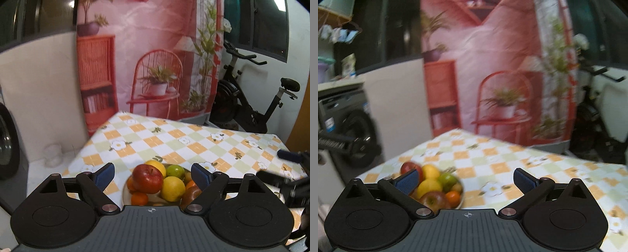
1. Please tell me the depth of the spot at column 167, row 84 as seen from the camera. Answer in inches.
40.5
2. How far are the green lime seen at column 175, row 172 and the shallow pale bowl seen at column 125, row 190 from each other in inches?
5.0
3. How far away does the shallow pale bowl seen at column 125, row 190 sit from the point where this was shot in inches?
12.2
4. If you measured from the camera, how much farther would the spot at column 268, row 132 be than the spot at column 42, row 133 in inches?
11.0
5. Distance of the spot at column 50, row 87 relative to the spot at column 70, row 183 in inches?
42.5
6. How much distance separates the camera from the spot at column 100, row 204 in inches?
2.5
